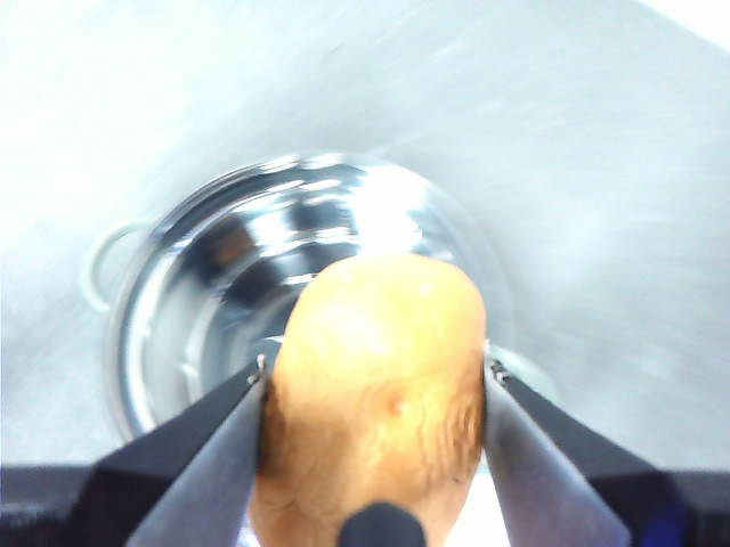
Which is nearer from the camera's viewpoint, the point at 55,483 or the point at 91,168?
the point at 55,483

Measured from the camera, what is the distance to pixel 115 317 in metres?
0.318

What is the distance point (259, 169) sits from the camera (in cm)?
33.3

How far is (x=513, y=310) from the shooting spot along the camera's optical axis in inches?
17.66

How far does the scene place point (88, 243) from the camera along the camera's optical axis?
18.89 inches

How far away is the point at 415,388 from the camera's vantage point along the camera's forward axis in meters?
0.118

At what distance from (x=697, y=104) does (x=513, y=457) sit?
0.529m

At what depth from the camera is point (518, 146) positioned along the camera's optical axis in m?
0.504

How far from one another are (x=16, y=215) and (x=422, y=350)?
51.6cm

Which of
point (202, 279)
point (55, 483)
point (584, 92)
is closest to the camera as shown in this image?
point (55, 483)

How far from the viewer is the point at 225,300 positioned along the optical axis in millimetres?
396

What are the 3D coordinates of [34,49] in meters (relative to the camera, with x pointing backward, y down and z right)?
(-0.557, -0.242, -0.368)

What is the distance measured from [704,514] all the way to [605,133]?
1.654ft

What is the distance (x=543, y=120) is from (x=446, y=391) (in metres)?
0.456

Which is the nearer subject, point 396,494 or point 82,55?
point 396,494

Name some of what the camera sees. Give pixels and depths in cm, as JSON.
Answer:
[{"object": "potato", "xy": [375, 389], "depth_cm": 11.6}]

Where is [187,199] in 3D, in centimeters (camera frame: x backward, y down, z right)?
(-32.6, -4.6, -11.8)

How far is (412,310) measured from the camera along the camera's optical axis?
0.403 ft
